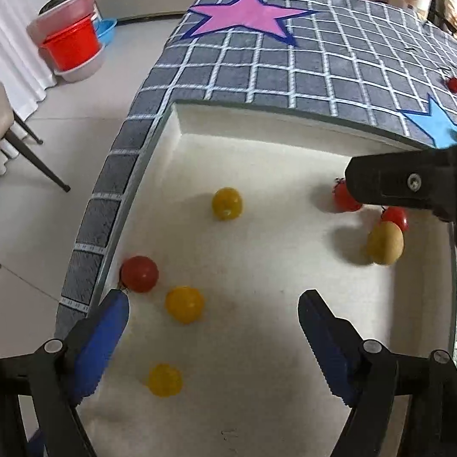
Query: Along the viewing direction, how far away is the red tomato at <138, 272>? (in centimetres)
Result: 14.3 centimetres.
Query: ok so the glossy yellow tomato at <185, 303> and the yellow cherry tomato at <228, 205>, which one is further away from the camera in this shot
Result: The yellow cherry tomato.
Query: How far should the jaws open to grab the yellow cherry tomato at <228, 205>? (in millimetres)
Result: 19 millimetres.
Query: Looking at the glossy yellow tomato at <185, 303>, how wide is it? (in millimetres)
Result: 21 millimetres.
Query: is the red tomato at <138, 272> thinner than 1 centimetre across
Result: No.
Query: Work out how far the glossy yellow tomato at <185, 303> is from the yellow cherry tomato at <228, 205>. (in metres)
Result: 0.063 metres.
